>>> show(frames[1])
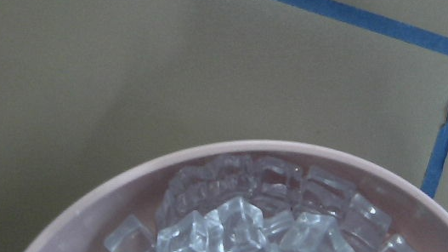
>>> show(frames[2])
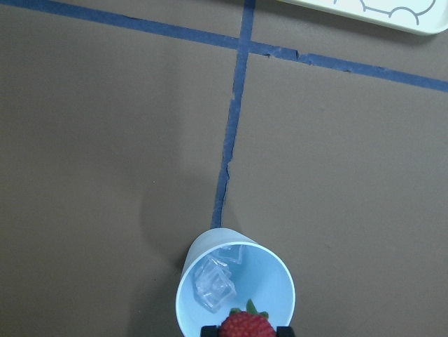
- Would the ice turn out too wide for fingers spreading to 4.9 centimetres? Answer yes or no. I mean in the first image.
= No
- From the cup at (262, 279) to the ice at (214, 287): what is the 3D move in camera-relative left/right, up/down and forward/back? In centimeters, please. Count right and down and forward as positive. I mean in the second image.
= (-3.7, +1.2, +1.5)
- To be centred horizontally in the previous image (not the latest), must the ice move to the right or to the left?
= left
